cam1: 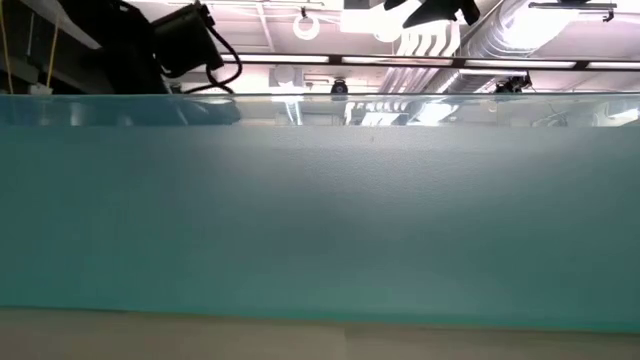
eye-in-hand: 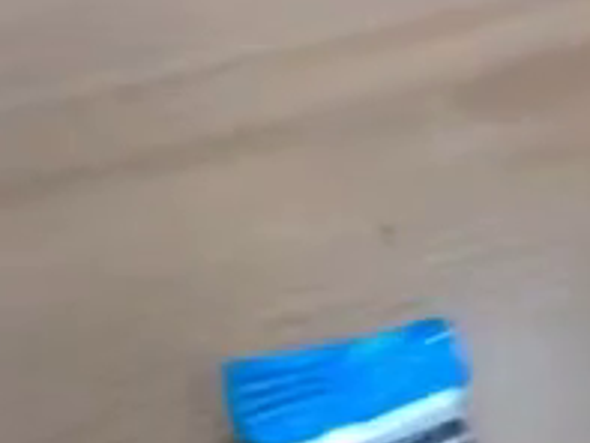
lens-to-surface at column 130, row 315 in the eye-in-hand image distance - 14 centimetres.
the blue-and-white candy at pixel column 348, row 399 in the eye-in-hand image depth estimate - 13 centimetres.
